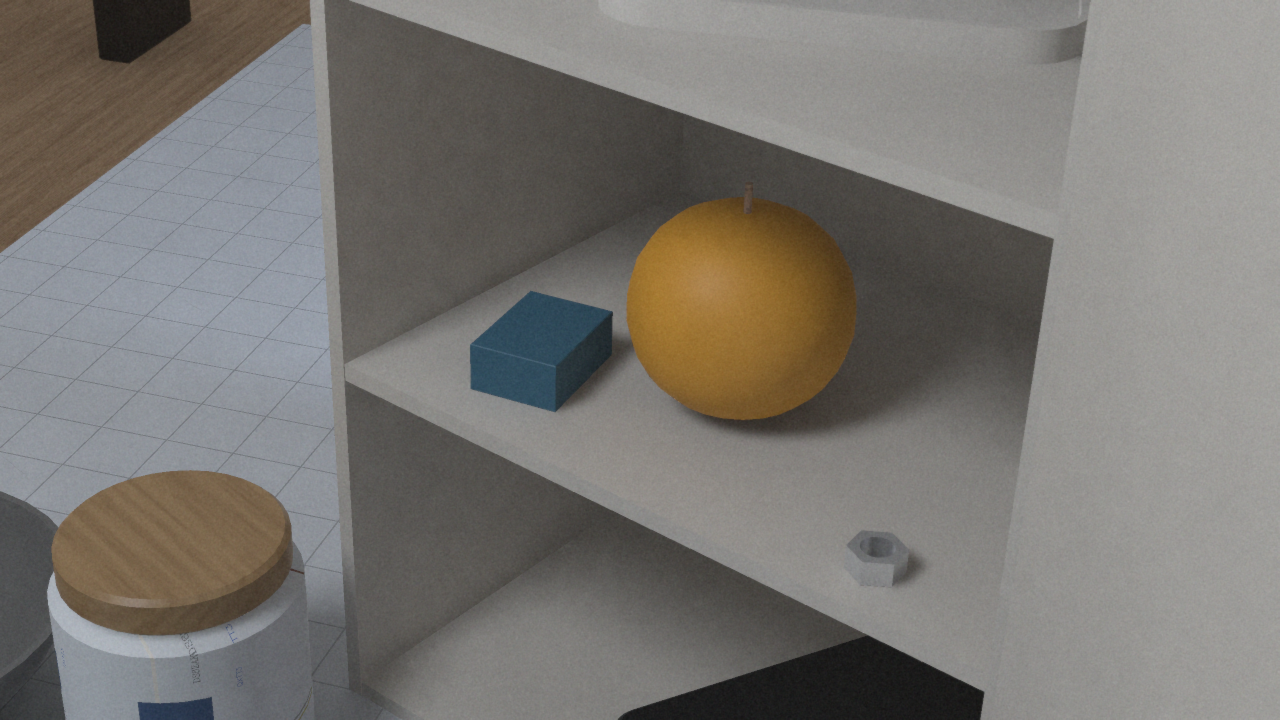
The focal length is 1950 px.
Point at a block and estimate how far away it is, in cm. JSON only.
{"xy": [541, 351], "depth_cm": 64.5}
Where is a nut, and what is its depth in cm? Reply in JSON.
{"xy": [876, 558], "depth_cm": 56.5}
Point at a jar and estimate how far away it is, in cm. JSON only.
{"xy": [181, 603], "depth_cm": 63.8}
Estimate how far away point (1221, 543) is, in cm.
34.7
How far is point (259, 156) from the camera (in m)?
1.166
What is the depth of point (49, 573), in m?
0.744
